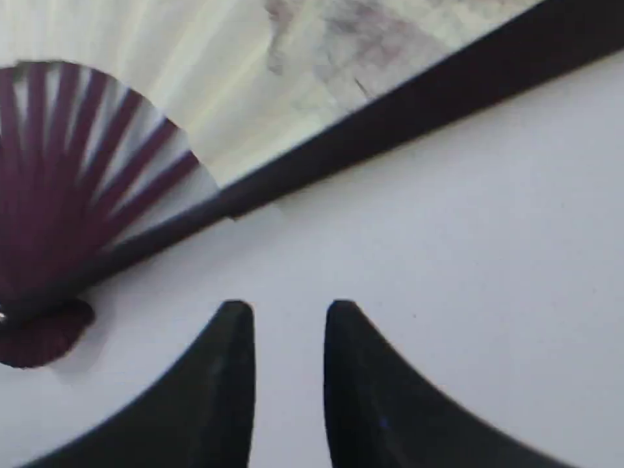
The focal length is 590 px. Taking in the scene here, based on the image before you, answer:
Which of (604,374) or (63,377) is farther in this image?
(63,377)

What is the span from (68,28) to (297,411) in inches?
6.99

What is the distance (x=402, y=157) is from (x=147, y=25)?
109mm

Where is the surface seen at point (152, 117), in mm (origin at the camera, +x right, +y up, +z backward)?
(-60, 44, -219)

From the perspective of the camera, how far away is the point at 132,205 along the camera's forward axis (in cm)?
22.2

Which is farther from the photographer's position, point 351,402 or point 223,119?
point 223,119

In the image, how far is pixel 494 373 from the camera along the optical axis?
0.652 feet

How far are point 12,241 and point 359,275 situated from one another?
0.15 metres

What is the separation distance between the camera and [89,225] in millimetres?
231

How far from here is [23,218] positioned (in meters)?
0.25

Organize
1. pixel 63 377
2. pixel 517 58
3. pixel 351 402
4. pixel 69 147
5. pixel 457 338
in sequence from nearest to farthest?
pixel 351 402 < pixel 517 58 < pixel 457 338 < pixel 69 147 < pixel 63 377

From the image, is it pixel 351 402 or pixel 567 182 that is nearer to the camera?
pixel 351 402

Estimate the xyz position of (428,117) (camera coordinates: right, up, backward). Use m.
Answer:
(0.036, 0.037, -0.186)

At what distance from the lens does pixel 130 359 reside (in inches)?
9.99

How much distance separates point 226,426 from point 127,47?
185 millimetres

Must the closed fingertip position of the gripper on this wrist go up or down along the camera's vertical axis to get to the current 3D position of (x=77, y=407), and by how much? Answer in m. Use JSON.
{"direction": "down", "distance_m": 0.055}

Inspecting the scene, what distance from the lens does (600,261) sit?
184 mm

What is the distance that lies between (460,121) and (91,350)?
183 millimetres

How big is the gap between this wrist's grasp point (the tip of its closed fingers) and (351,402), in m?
0.04

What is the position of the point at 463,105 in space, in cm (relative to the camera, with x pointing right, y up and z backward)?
(4.7, 4.0, -18.4)

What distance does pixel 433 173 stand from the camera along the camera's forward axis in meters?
0.20

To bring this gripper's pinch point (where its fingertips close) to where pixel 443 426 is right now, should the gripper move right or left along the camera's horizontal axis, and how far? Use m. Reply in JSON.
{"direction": "right", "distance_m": 0.020}

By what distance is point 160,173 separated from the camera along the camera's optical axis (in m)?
0.22

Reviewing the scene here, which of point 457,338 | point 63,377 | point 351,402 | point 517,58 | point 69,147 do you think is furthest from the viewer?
point 63,377

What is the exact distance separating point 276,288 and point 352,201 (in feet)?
0.15

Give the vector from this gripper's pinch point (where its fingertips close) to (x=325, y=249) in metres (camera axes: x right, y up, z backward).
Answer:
(0.010, 0.017, -0.094)

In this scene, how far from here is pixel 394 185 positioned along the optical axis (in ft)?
0.67
